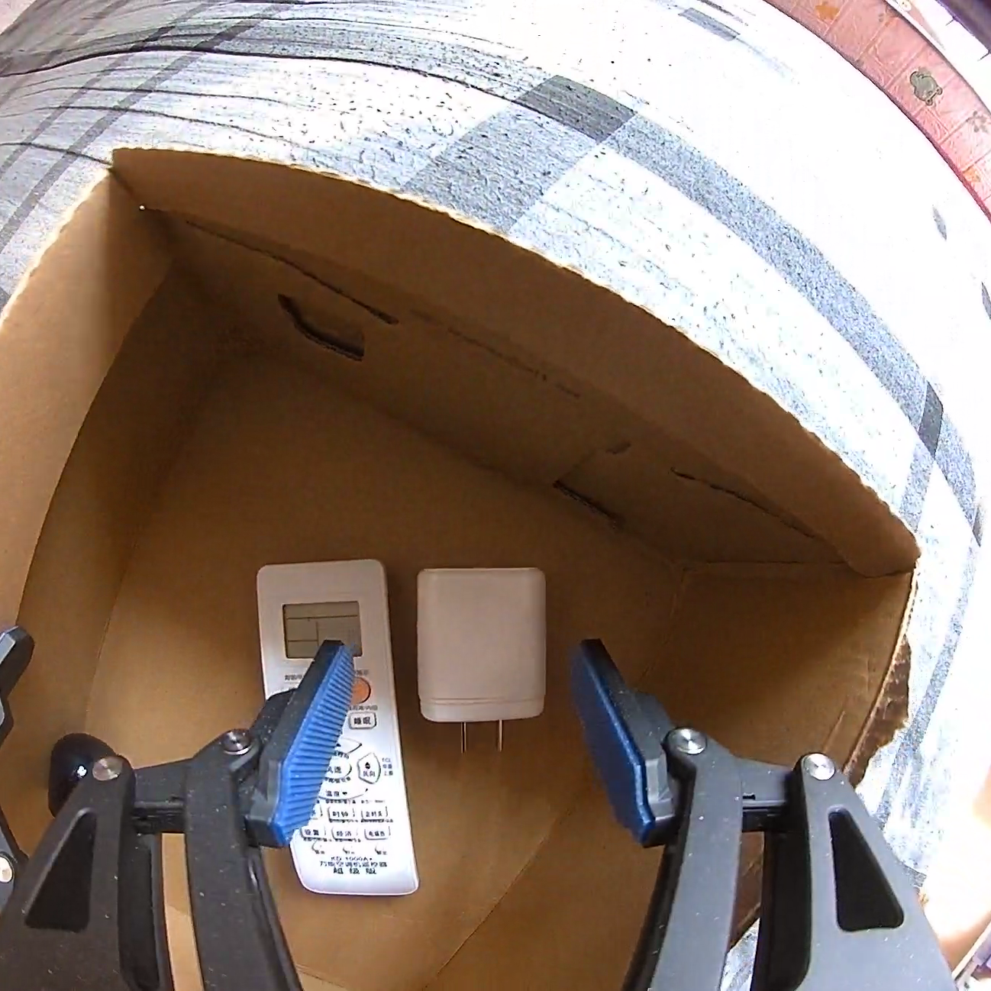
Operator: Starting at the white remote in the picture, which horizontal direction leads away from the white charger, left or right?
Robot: Left.
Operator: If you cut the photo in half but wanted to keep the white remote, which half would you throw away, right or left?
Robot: Right.
